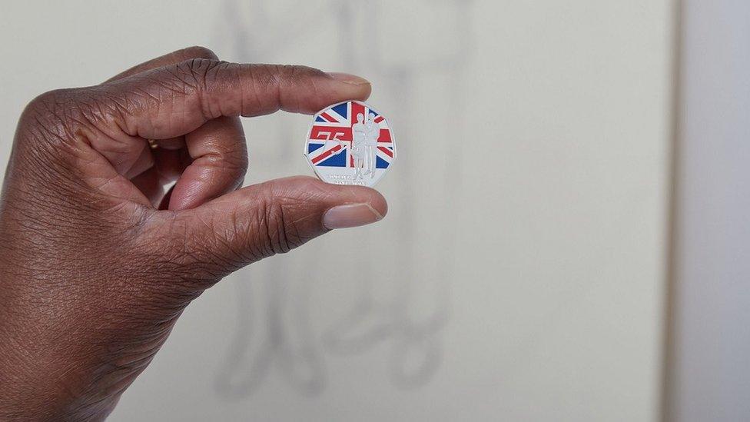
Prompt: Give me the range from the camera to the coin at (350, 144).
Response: 298 mm

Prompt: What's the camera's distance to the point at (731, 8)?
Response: 368 mm

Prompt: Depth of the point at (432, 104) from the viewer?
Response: 387 mm

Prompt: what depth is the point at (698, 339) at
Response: 395 mm

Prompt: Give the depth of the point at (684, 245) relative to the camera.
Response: 395 mm

